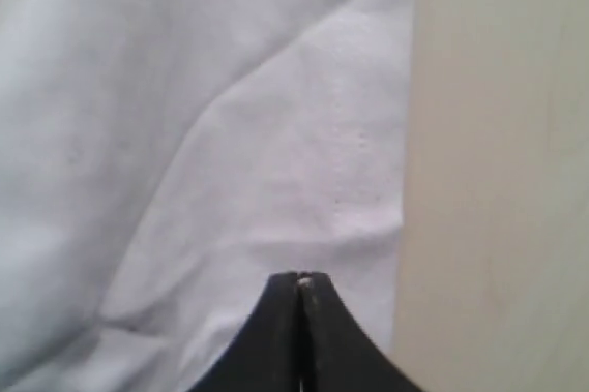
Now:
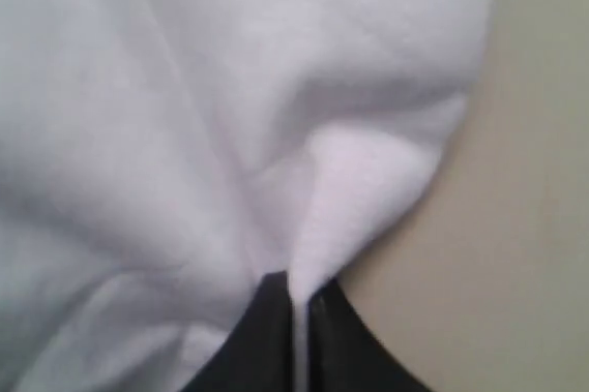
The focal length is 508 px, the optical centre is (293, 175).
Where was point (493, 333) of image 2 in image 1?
[450, 383]
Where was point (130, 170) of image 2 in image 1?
[194, 220]
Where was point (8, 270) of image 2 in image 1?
[75, 292]
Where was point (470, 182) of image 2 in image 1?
[438, 252]
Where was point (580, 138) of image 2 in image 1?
[510, 227]
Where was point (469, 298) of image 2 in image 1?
[433, 349]
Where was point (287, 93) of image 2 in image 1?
[318, 176]
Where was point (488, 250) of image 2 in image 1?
[448, 308]
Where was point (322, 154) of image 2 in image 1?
[337, 223]
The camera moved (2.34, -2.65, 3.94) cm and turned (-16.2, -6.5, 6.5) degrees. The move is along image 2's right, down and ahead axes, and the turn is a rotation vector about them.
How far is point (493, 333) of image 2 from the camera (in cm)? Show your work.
In image 1: (450, 383)
Lens distortion: small
Corrected for the turn = (450, 383) rotated by (16.2, 6.5, -6.5) degrees = (517, 213)
Parallax in y = 213 - 333 = -120 px
Pixels from centre = 213 - 175 = 38 px
Depth = (focal length * move down - pixels from centre * move ahead) / parallax = (508 * (-2.65) - 38 * 3.94) / (-120) = (-1346.2 - 149.72) / (-120) = -1495.92 / (-120) = 12.5 cm
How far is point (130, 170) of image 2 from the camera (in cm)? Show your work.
In image 1: (194, 220)
Lens distortion: small
Corrected for the turn = (194, 220) rotated by (16.2, 6.5, -6.5) degrees = (250, 83)
Parallax in x = 250 - 130 = 120 px
Pixels from centre = 250 - 293 = -43 px
Depth = (focal length * move right - pixels from centre * move ahead) / parallax = (508 * 2.34 - (-43) * 3.94) / 120 = (1188.72 - (-169.42)) / 120 = 1358.14 / 120 = 11.3 cm
